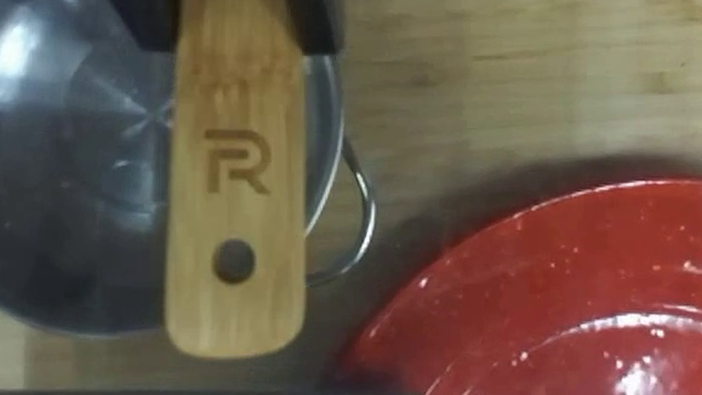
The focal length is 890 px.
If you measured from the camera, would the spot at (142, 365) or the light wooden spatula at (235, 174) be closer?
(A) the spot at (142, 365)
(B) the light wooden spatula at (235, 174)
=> (B) the light wooden spatula at (235, 174)
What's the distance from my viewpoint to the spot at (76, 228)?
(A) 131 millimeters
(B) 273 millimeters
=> (B) 273 millimeters
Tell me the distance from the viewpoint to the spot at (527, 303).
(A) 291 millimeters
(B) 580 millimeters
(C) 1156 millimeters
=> (A) 291 millimeters
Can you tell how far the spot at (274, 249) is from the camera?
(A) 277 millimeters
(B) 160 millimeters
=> (B) 160 millimeters
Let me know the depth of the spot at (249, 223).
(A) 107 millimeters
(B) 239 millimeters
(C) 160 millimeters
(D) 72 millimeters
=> (C) 160 millimeters
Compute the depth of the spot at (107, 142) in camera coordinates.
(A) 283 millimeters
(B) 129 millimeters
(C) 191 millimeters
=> (A) 283 millimeters
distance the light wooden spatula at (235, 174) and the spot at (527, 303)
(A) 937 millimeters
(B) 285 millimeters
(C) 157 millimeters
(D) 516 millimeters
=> (C) 157 millimeters
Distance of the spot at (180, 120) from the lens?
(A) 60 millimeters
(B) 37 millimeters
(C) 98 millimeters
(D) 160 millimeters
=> (D) 160 millimeters
